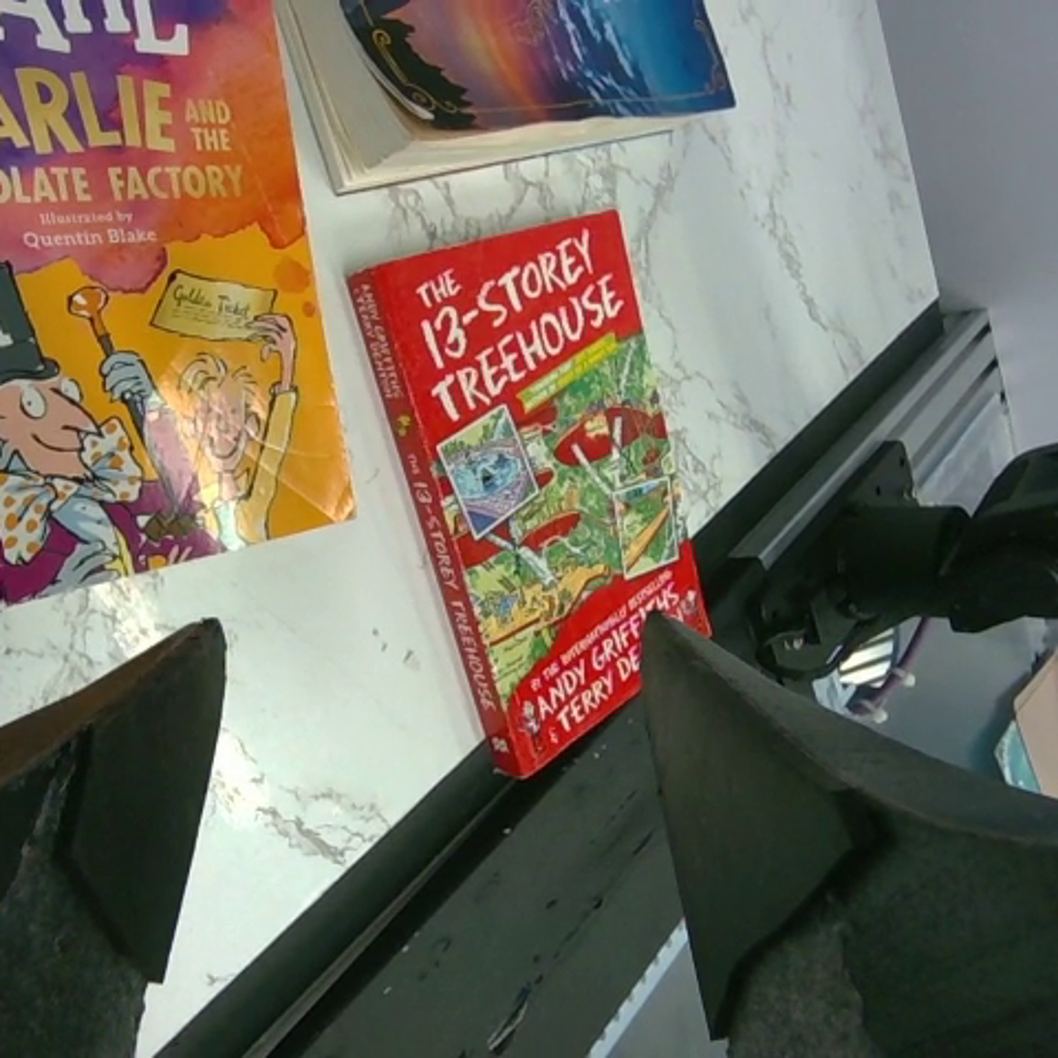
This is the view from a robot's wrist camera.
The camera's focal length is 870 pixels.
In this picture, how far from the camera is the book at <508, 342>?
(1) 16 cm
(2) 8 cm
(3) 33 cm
3
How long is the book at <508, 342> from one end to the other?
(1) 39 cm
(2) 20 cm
2
